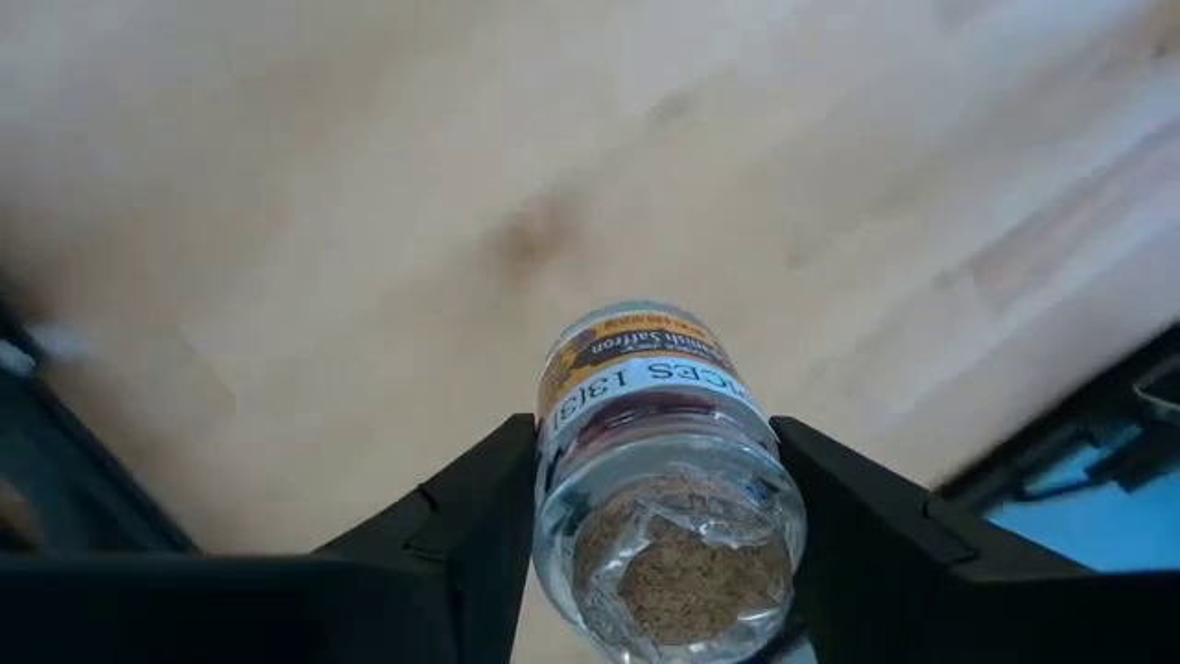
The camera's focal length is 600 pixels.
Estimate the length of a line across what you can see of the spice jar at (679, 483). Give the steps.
Real size ≈ 3.7 cm
Edge pixels: (537, 478), (795, 488)
Size in the image = √((795 − 537)² + (488 − 478)²) = 258 px
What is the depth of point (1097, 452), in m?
0.29
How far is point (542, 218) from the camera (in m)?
0.26
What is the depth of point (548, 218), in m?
0.26
